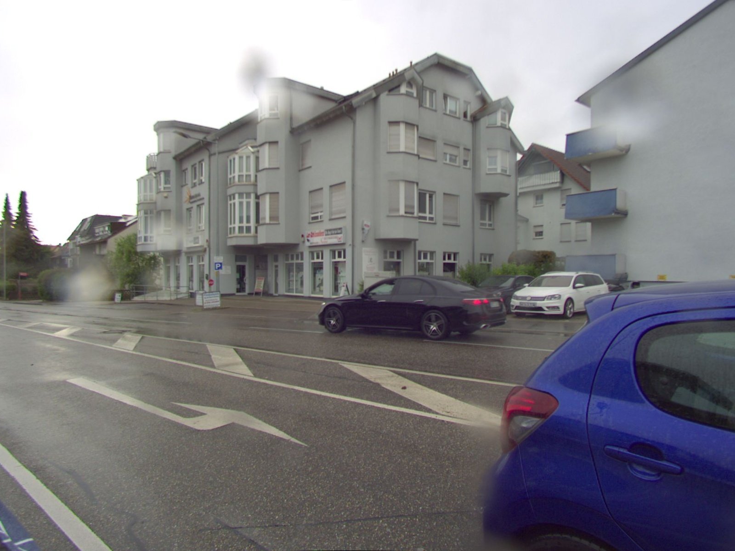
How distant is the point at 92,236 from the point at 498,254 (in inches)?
2511

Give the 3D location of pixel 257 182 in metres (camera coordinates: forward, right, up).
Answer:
(26.24, -6.40, 5.22)

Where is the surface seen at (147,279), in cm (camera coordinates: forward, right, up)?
(4052, -1981, -40)

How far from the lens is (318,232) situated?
2420cm

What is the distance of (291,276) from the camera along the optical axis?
90.0 feet

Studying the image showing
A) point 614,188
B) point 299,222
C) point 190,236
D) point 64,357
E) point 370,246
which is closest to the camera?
point 64,357

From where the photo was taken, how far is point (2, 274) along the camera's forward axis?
7679 centimetres

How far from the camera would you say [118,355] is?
358 inches

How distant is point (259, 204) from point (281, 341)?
16866mm

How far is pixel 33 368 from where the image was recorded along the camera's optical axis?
7837 mm

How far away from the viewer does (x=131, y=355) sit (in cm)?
903

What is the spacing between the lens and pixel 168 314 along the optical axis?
2147 cm

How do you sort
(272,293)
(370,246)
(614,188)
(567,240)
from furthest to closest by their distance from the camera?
(567,240) > (272,293) > (370,246) > (614,188)

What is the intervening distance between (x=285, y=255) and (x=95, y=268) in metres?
28.9

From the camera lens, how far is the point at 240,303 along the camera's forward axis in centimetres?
2538

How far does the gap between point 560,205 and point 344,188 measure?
930 inches

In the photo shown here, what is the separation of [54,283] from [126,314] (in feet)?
71.4

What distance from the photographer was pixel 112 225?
58456 millimetres

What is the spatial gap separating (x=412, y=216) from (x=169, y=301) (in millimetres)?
18190

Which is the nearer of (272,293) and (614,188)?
(614,188)

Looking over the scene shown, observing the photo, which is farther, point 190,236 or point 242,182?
point 190,236

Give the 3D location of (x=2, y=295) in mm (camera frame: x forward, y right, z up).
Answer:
(49966, -41000, -2117)
